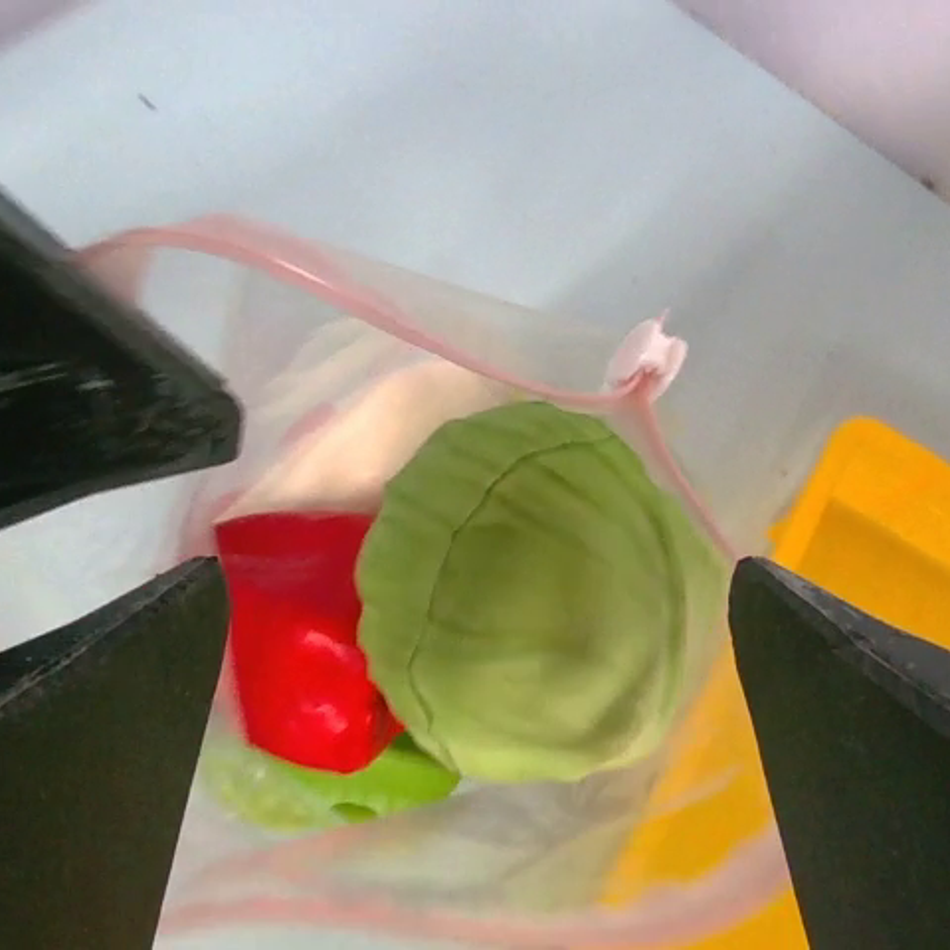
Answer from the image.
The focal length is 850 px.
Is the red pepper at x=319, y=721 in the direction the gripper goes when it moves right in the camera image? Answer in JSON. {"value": "no"}
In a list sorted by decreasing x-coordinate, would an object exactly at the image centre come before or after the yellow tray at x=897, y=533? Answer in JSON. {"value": "after"}
